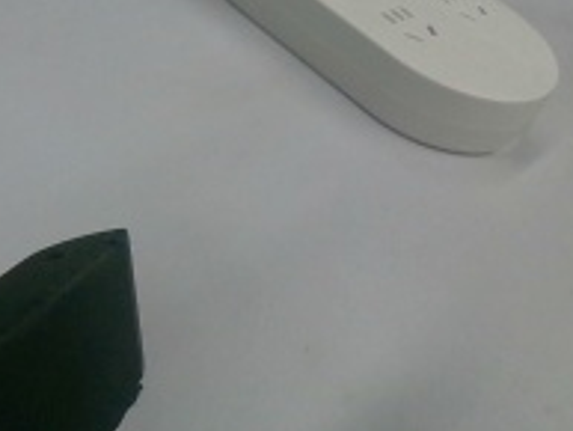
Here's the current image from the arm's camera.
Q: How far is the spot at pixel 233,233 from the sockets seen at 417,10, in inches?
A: 5.3
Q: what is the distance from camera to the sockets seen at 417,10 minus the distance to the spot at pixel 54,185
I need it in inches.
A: 2.6
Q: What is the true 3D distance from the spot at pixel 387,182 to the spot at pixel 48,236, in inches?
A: 4.6
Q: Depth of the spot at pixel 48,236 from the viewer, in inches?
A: 7.7
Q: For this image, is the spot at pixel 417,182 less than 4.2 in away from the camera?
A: no
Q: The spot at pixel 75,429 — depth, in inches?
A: 3.1
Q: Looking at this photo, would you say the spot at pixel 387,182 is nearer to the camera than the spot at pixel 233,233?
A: no
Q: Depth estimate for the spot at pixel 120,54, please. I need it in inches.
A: 10.1
